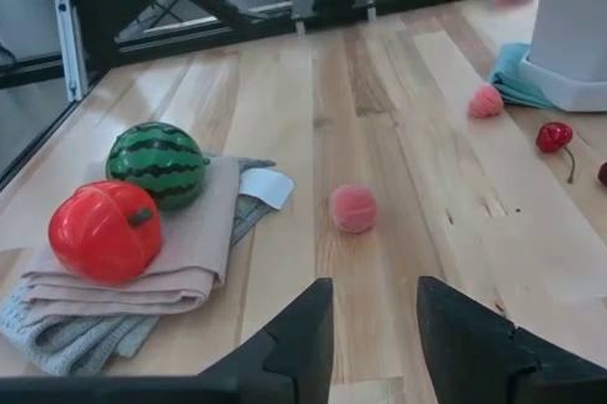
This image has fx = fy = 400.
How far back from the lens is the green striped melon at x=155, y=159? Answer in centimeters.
about 24.9 cm
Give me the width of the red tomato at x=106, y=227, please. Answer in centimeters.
about 5.8 cm
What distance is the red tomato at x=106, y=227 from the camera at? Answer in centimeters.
about 21.3 cm
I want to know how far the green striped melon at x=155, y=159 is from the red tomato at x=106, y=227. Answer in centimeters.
about 5.7 cm
